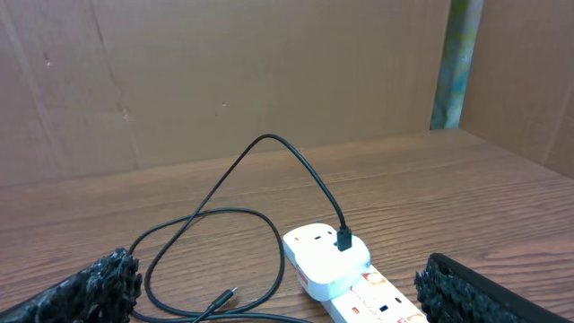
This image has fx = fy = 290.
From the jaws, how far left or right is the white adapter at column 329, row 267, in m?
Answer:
0.040 meters to the right.
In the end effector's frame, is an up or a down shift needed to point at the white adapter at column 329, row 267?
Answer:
Down.
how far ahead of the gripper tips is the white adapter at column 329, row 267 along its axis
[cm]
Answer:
12.8 centimeters.
